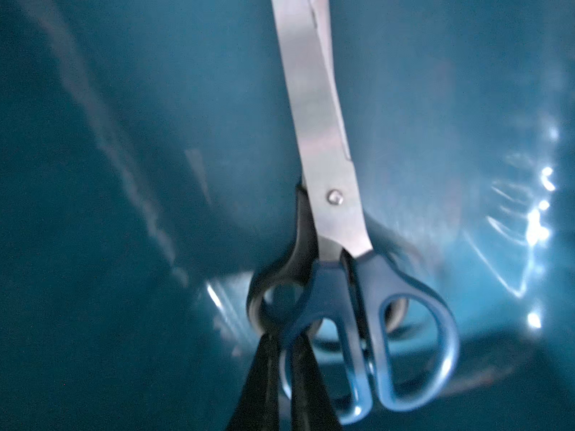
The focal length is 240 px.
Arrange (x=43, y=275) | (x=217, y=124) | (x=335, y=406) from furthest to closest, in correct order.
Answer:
(x=335, y=406), (x=217, y=124), (x=43, y=275)

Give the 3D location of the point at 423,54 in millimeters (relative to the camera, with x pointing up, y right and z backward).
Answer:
(43, 39, -69)

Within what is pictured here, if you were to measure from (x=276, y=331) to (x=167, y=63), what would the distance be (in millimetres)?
97

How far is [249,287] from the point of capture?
0.324 ft

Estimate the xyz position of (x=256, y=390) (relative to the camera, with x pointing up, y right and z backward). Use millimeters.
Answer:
(-45, -9, -67)

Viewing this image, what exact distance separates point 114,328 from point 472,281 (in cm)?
12.8

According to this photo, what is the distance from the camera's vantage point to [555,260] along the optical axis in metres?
0.09

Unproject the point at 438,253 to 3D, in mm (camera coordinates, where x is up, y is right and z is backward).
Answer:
(-14, 58, -95)

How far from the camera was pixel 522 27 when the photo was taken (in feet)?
0.22

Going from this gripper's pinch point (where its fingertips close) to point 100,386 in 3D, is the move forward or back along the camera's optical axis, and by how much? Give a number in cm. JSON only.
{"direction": "back", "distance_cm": 3.4}

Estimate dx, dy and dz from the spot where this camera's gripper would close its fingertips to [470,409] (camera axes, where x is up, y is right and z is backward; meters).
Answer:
(-0.032, 0.083, -0.015)

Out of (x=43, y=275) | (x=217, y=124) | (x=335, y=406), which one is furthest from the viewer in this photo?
(x=335, y=406)

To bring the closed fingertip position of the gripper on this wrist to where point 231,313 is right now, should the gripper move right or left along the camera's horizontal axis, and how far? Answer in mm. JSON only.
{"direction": "left", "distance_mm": 22}

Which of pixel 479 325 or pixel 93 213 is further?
pixel 479 325

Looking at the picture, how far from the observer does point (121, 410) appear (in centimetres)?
6.5

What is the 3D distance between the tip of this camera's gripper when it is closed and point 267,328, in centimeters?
0.9

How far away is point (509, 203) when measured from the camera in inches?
3.47

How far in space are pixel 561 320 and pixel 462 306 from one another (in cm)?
3.6

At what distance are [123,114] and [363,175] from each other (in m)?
0.08

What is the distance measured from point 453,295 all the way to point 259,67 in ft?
0.36

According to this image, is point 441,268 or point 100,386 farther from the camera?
point 441,268

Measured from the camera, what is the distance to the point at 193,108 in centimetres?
7.3

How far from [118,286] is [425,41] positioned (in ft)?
0.36

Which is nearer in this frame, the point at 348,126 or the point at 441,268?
the point at 348,126

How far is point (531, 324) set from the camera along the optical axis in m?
0.11

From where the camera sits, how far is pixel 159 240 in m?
0.09

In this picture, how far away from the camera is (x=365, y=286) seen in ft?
0.28
